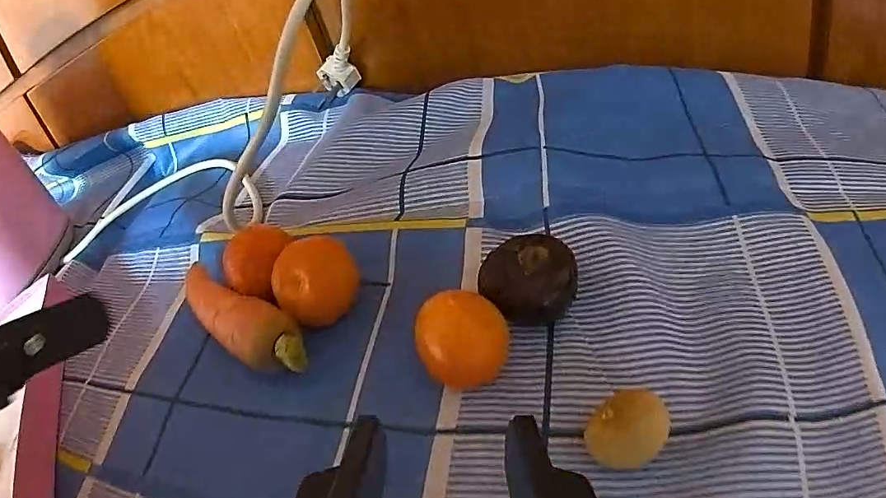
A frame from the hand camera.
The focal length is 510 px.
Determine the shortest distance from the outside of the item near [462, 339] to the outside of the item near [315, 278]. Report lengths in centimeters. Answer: 4
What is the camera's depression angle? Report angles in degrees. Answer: 43
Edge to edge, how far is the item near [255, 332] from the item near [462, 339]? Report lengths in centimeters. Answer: 5
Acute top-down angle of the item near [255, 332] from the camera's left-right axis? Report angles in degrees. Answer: 35
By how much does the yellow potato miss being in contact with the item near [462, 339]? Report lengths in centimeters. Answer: 4
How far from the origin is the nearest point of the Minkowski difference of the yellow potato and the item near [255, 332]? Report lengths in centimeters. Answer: 11
